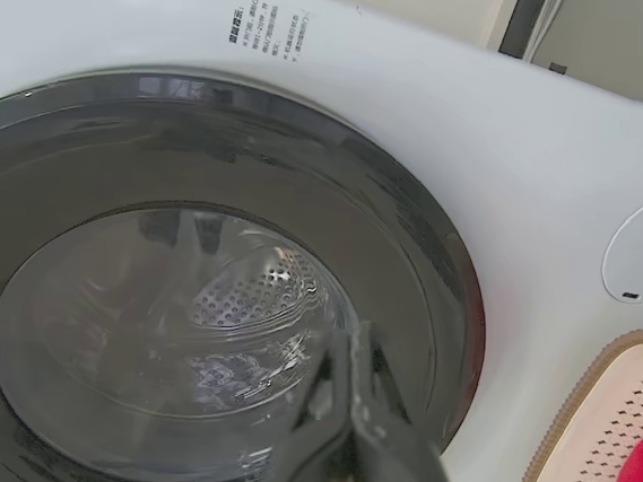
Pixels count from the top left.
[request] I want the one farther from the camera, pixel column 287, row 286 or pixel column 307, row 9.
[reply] Pixel column 287, row 286, it's more distant.
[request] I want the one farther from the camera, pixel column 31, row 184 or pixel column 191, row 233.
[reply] Pixel column 191, row 233, it's more distant.
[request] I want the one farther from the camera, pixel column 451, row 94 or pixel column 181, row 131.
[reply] Pixel column 451, row 94, it's more distant.
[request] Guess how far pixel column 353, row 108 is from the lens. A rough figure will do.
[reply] The camera is 440 millimeters from pixel column 353, row 108.
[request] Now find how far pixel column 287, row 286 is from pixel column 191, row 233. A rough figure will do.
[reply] My estimate is 102 millimeters.
